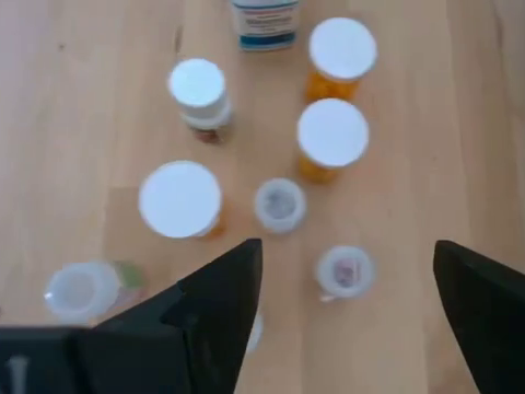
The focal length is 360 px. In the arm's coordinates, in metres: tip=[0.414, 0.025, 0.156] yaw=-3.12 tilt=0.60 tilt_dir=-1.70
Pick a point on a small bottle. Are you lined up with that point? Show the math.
Small bottle: pixel (196, 81)
Going straight down, the gripper lands at: (307, 273)
Offset right in the image ≈ -0.074 m
Offset up in the image ≈ 0.109 m
Image right, in the arm's axes = (cos(yaw), sin(yaw)) = (cos(-3.12), sin(-3.12)) = (-1.000, -0.022)
Image up, in the arm's axes = (-sin(yaw), cos(yaw)) = (0.022, -1.000)
Move = offset right × image right + offset up × image up = -0.074 × (-1.000, -0.022) + 0.109 × (0.022, -1.000) = (0.076, -0.107) m
Goal = tip + move = (0.414, 0.025) + (0.076, -0.107) = (0.490, -0.082) m
Length of the move = √(0.076² + (-0.107)²) = 0.131 m
Lined up (within 0.02 m)? 0.131 ≥ 0.02, so no
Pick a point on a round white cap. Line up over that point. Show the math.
Round white cap: pixel (341, 42)
Going straight down, the gripper lands at: (307, 273)
Offset right in the image ≈ 0.015 m
Offset up in the image ≈ 0.145 m
Image right, in the arm's axes = (cos(yaw), sin(yaw)) = (cos(-3.12), sin(-3.12)) = (-1.000, -0.022)
Image up, in the arm's axes = (-sin(yaw), cos(yaw)) = (0.022, -1.000)
Move = offset right × image right + offset up × image up = 0.015 × (-1.000, -0.022) + 0.145 × (0.022, -1.000) = (-0.012, -0.145) m
Goal = tip + move = (0.414, 0.025) + (-0.012, -0.145) = (0.402, -0.120) m
Length of the move = √((-0.012)² + (-0.145)²) = 0.145 m
Lined up before the move (within 0.02 m)? 0.145 ≥ 0.02, so no
